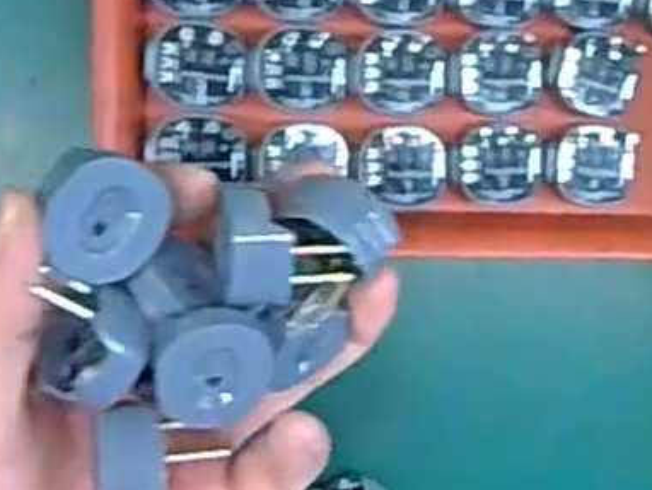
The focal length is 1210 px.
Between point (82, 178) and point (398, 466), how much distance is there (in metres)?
0.162

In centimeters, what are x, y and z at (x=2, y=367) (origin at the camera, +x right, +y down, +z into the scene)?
(-6.8, 2.6, 25.9)

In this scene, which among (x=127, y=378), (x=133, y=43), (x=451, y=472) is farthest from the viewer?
(x=451, y=472)

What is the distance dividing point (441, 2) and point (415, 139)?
0.041 m

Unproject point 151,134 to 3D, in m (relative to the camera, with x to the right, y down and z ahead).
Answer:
(-0.050, -0.032, 0.353)

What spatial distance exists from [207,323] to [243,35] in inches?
4.60

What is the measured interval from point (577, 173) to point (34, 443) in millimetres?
181

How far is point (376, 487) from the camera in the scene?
1.182ft

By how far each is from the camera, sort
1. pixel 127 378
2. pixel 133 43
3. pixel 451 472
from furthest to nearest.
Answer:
pixel 451 472 → pixel 133 43 → pixel 127 378

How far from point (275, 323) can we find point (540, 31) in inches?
5.47

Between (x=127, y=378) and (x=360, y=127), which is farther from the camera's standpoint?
(x=360, y=127)

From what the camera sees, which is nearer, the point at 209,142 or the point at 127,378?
the point at 127,378

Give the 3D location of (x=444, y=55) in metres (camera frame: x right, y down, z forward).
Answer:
(0.035, -0.056, 0.357)

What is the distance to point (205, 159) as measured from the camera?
0.355 metres

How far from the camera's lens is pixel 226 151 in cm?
35.5

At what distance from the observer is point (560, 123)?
1.195 ft

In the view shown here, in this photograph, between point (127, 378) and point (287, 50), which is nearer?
point (127, 378)

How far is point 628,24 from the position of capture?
0.363 meters

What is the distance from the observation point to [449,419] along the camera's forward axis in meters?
0.383

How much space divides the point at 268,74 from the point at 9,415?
13.5 centimetres

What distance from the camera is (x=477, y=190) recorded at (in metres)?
0.364

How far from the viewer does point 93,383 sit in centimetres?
26.5

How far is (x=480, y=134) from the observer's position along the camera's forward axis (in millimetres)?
361
